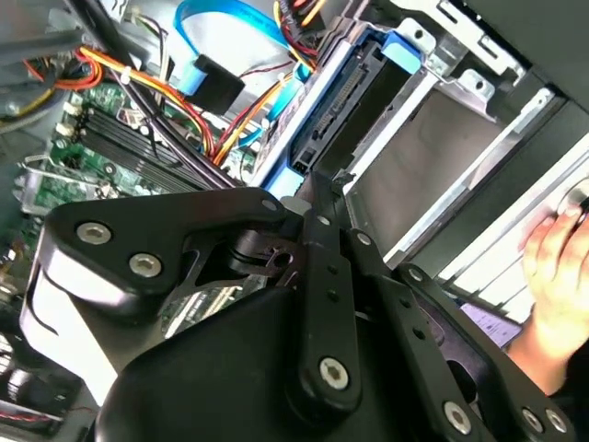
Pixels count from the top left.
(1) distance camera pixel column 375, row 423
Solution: approximately 0.066 m
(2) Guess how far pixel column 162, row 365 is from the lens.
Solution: approximately 0.058 m
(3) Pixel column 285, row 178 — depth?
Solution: approximately 0.182 m
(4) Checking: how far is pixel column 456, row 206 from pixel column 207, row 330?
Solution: approximately 0.144 m
